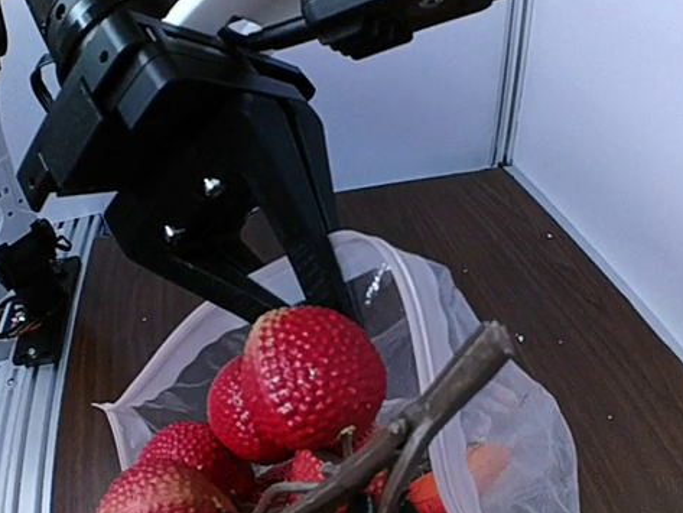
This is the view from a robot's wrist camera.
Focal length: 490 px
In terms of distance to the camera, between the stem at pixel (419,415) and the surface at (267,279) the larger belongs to the surface at (267,279).
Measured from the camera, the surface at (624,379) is 46.5 cm away.
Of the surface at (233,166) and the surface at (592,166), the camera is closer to the surface at (233,166).
